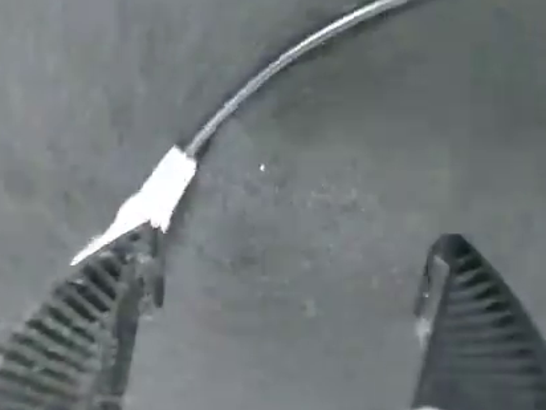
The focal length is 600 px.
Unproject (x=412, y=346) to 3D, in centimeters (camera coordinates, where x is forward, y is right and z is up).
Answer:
(19.1, 4.1, -4.2)

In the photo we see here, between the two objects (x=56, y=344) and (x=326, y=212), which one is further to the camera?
(x=326, y=212)

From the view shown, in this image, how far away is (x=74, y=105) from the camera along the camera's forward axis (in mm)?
143

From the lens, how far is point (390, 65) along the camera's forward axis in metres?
0.142

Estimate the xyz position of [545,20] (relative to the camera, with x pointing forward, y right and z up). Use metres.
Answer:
(0.138, 0.060, 0.041)

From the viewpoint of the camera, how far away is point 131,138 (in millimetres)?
149

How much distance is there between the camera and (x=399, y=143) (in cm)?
15.3

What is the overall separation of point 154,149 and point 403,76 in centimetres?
6.3

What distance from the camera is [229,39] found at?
0.447ft

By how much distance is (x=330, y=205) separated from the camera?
0.162 metres

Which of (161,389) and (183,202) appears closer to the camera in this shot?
(183,202)

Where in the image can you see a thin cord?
(362, 11)

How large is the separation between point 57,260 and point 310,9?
9.8 cm

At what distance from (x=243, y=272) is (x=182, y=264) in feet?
0.057

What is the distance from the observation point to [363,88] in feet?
0.474

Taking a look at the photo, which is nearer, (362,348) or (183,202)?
(183,202)

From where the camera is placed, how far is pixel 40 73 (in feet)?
0.453

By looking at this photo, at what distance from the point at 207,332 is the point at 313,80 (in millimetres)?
85
